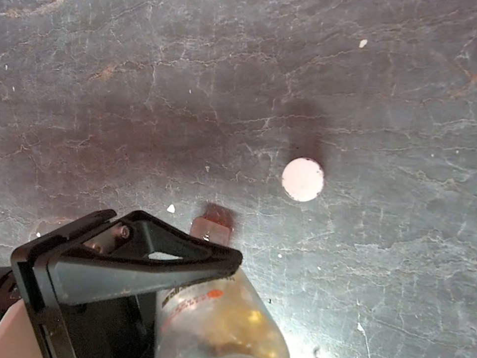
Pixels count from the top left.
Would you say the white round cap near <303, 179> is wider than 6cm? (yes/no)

No.

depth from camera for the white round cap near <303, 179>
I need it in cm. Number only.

25.9

